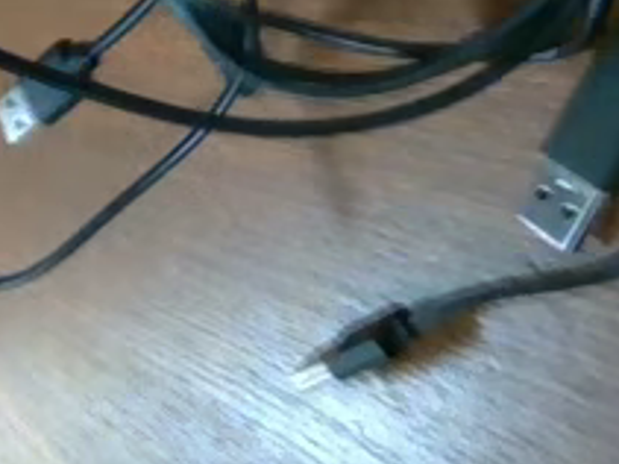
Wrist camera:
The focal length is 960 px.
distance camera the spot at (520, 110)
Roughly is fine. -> around 192 mm
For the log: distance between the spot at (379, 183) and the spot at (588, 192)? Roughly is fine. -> around 53 mm
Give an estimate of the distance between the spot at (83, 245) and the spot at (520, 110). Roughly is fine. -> around 191 mm
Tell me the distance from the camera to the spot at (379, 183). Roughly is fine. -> around 222 mm
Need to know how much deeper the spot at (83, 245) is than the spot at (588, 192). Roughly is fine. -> around 157 mm
